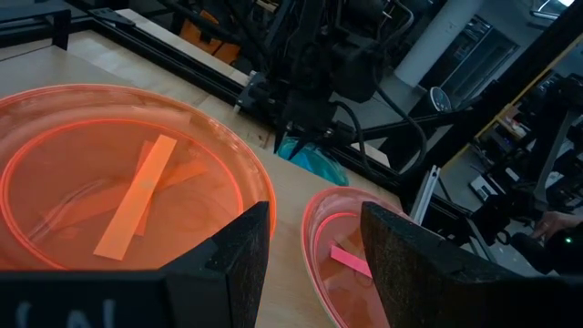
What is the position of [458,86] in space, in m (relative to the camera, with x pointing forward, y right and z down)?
(4.056, 2.283, -1.131)

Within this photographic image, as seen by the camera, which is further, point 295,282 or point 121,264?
point 295,282

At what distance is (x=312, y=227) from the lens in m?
0.207

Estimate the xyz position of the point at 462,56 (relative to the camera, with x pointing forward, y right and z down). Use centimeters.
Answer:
(401.7, 231.5, -152.2)

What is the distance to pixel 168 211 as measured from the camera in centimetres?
16.8

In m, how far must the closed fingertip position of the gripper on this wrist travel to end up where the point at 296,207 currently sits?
0.116

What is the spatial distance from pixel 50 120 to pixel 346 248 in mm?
203

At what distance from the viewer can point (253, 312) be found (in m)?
0.081

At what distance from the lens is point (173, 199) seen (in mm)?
176

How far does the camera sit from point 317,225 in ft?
0.714

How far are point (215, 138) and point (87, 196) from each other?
0.303 feet

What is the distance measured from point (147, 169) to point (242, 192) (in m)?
0.062

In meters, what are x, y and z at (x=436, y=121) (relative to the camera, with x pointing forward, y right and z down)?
(0.575, 0.280, -0.090)

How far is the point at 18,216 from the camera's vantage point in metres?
0.126

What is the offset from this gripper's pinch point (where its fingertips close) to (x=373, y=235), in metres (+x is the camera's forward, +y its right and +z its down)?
(-0.016, 0.015, 0.003)

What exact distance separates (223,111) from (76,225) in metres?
0.454

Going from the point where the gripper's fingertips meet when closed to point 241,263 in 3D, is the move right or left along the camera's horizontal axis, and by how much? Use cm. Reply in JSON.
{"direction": "left", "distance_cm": 2.2}

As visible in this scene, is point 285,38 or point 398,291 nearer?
point 398,291

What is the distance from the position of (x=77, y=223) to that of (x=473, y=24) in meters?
4.946

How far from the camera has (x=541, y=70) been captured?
47.9 centimetres

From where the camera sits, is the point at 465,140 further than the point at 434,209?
No

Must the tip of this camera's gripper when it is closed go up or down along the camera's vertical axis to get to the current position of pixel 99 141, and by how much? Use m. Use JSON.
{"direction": "up", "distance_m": 0.035}

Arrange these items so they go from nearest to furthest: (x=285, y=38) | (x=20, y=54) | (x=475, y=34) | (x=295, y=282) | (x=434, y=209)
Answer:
(x=295, y=282)
(x=20, y=54)
(x=285, y=38)
(x=434, y=209)
(x=475, y=34)

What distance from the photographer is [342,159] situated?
2.128ft

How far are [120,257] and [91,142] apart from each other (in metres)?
0.077

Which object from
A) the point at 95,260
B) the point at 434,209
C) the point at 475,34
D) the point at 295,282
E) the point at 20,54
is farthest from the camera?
the point at 475,34

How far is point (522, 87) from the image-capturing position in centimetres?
49.6
